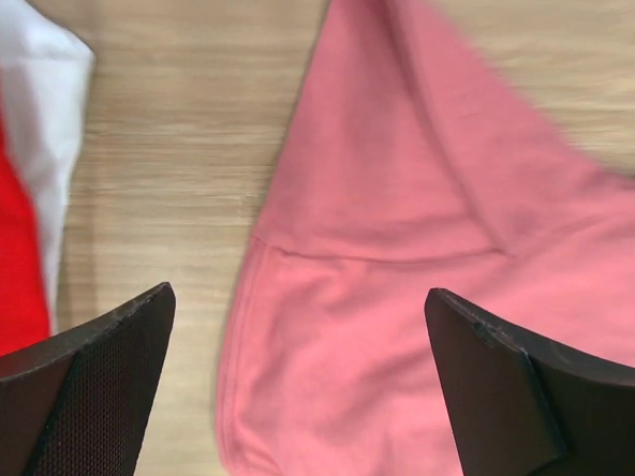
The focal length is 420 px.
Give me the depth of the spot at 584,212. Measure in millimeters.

248

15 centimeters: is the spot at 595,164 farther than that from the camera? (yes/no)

Yes

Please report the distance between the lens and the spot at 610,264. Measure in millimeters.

256

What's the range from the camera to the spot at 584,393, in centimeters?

6.6

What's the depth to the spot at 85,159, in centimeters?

22.5

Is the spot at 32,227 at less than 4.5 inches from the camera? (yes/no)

No

